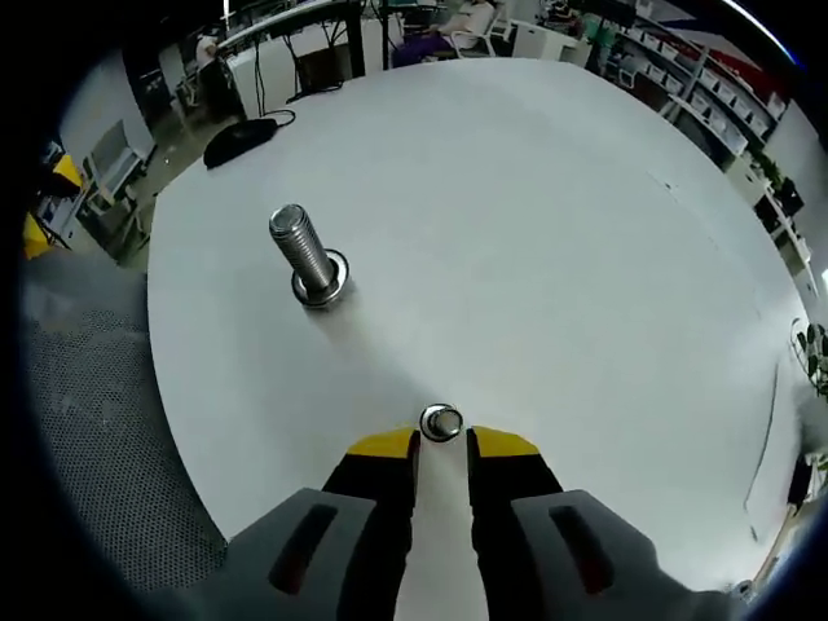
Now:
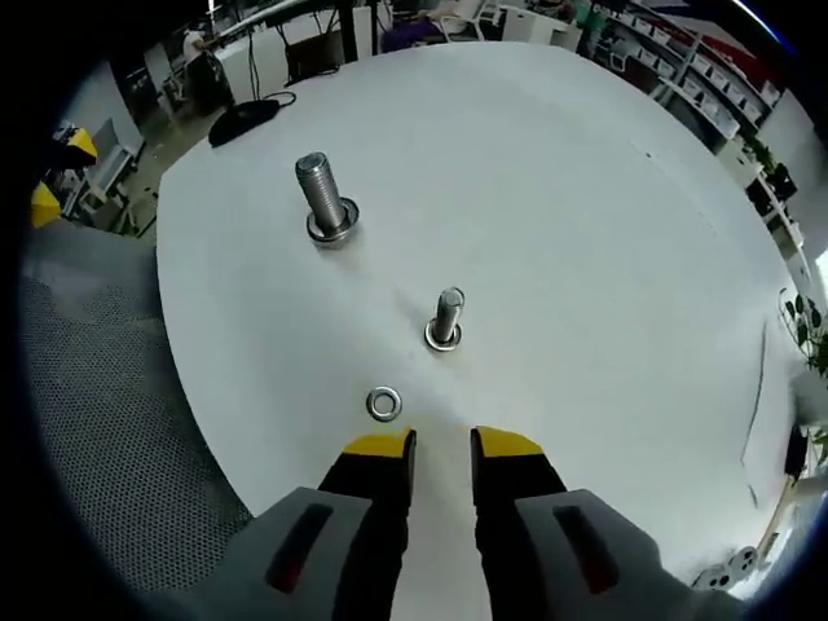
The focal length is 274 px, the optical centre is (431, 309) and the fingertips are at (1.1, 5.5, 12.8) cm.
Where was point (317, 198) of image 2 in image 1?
[299, 259]
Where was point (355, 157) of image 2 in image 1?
[353, 181]
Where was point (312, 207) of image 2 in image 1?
[295, 268]
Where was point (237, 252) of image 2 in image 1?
[224, 301]
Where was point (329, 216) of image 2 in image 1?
[315, 276]
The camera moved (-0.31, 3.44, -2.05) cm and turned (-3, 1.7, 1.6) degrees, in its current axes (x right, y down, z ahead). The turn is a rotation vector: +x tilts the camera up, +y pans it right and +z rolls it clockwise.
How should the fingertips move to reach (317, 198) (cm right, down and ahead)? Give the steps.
Same point in image 1: (299, 259)
Lens distortion: too large to triangulate
Depth: about 13.8 cm
Right of the camera: about -6.5 cm
Down from the camera: about -6.3 cm
From the fingertips = (right, down, depth) - fingertips = (-6.5, -6.3, 13.8) - (1.1, 5.5, 12.8) = (-7.6, -11.8, 1.0) cm
Between the fingers? no
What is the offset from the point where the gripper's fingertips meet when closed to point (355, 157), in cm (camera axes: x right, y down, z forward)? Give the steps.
Same point in image 1: (353, 181)
Lens distortion: too large to triangulate
Depth: about 21.2 cm
Right of the camera: about -6.9 cm
Down from the camera: about -13.6 cm
From the fingertips = (right, down, depth) - fingertips = (-6.9, -13.6, 21.2) - (1.1, 5.5, 12.8) = (-8.0, -19.1, 8.4) cm
Between the fingers? no
